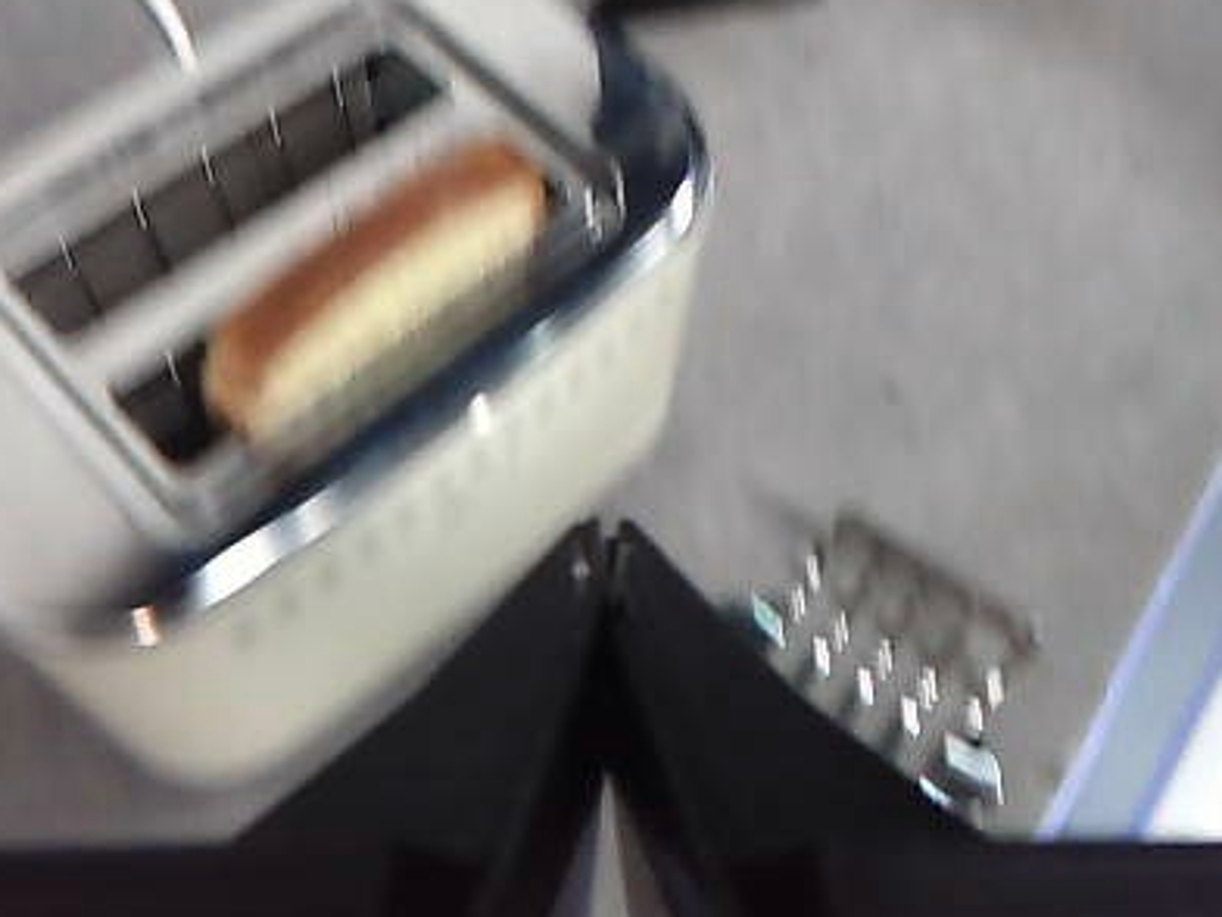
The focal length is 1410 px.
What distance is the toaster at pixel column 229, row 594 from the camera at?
around 355 millimeters
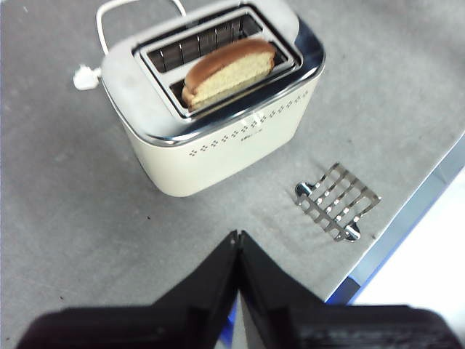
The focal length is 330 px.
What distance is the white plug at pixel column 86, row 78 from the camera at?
around 546 millimeters
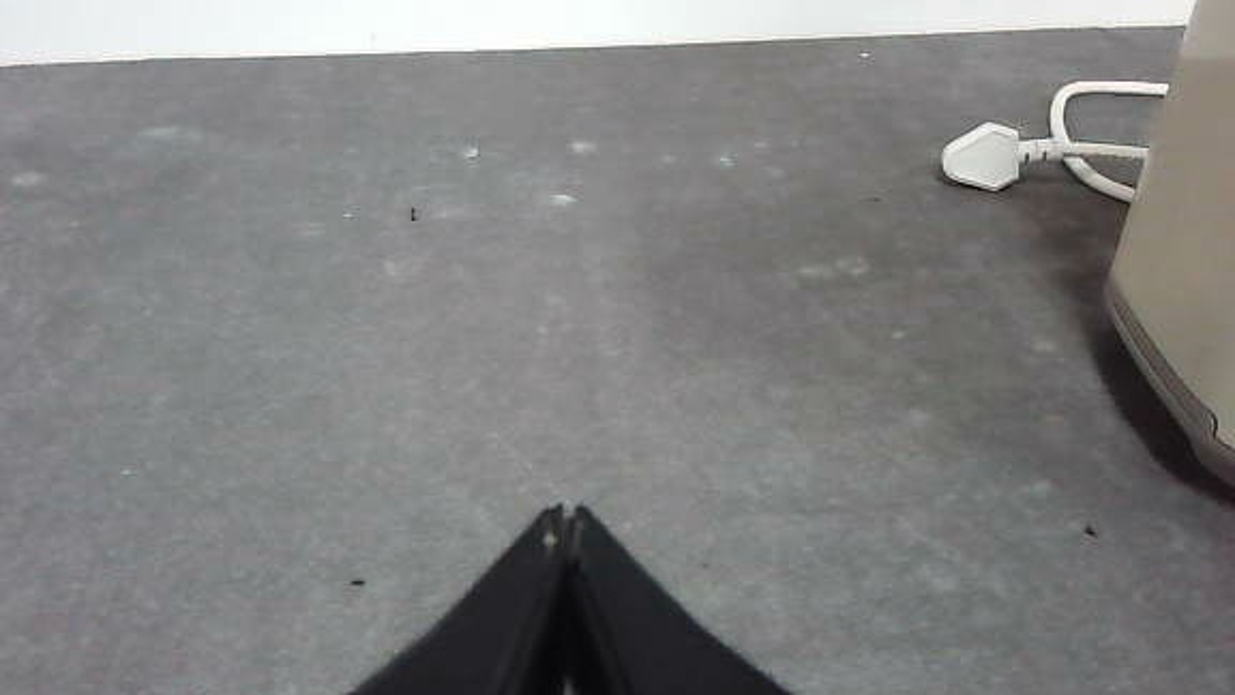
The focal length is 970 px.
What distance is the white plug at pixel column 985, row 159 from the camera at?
around 497 millimeters
